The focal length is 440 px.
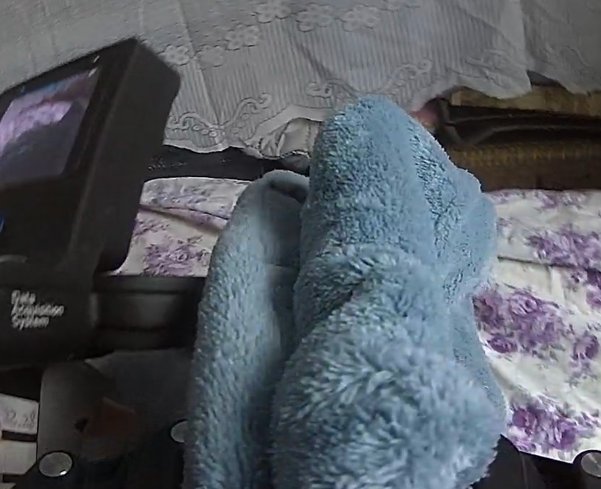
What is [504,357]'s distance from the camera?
10.08 inches

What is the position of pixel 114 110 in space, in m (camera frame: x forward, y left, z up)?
(0.118, 0.055, 0.039)

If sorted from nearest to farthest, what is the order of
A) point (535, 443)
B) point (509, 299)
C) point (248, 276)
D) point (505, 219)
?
point (248, 276) < point (535, 443) < point (509, 299) < point (505, 219)

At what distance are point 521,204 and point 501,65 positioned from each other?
228 millimetres

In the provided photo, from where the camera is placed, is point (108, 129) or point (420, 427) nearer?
point (420, 427)

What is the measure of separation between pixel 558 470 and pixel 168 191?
0.51 m

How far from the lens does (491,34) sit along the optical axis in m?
0.48

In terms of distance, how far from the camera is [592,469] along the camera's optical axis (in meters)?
0.06

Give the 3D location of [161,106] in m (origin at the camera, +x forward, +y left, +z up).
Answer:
(0.140, 0.047, 0.046)

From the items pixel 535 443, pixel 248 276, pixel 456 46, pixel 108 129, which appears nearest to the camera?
pixel 248 276

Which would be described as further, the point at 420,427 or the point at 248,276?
the point at 248,276

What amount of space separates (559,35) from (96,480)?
0.65m

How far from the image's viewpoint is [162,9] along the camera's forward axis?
56.3 centimetres

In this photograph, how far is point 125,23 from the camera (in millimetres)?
572

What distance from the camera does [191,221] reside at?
18.46 inches

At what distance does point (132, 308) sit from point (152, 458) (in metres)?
0.05

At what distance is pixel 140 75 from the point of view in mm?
129

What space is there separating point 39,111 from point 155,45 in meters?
0.53

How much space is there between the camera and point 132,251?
0.44m

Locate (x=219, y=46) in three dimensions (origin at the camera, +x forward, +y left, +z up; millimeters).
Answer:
(578, 117, 279)

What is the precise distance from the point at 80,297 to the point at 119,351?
0.062 ft

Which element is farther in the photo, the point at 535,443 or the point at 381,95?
the point at 381,95

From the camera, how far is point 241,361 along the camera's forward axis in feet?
0.25
